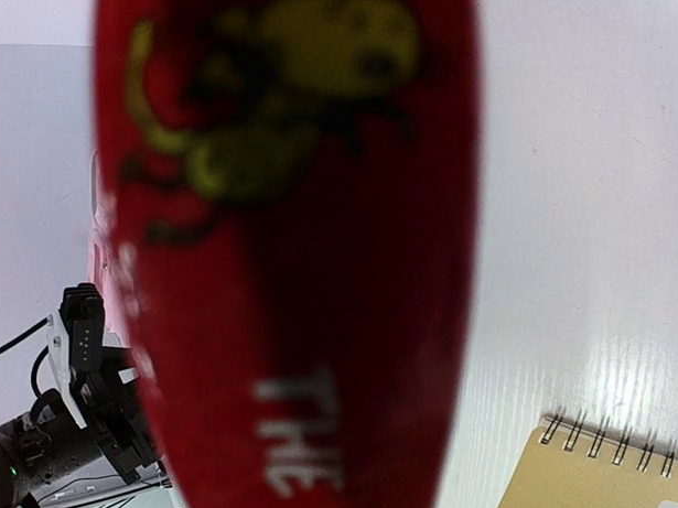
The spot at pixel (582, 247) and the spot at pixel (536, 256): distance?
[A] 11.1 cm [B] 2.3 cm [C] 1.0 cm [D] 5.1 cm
[B]
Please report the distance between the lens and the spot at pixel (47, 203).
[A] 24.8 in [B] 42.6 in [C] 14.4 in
[A]
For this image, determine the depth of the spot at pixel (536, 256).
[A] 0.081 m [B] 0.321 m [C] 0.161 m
[C]
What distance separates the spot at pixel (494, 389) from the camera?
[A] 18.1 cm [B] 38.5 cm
[A]
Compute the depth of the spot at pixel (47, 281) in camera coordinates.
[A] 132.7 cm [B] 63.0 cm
[B]
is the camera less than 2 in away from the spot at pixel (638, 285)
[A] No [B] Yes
[A]
